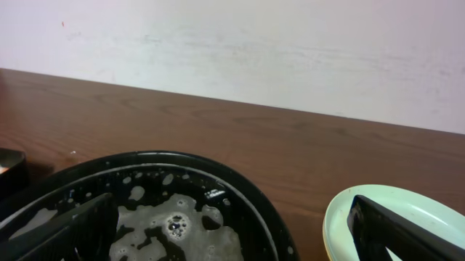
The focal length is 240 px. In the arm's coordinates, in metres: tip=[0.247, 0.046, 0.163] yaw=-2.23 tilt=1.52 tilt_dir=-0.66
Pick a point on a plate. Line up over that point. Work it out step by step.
Plate: at (434, 217)
Spot straight below the gripper: below the image
Gap right in the image ≈ 0.249 m
Gap up in the image ≈ 0.140 m
Image right, in the arm's axes = (cos(yaw), sin(yaw)) = (cos(-2.23), sin(-2.23)) = (-0.612, -0.790)
Image up, in the arm's axes = (-sin(yaw), cos(yaw)) = (0.790, -0.612)
Move = gap right × image right + gap up × image up = 0.249 × (-0.612, -0.790) + 0.140 × (0.790, -0.612) = (-0.042, -0.282) m
New position = tip + move = (0.247, 0.046) + (-0.042, -0.282) = (0.205, -0.236) m
Distance to move = √((-0.042)² + (-0.282)²) = 0.285 m
Lined up before moving (within 0.02 m)? 0.285 ≥ 0.02, so no
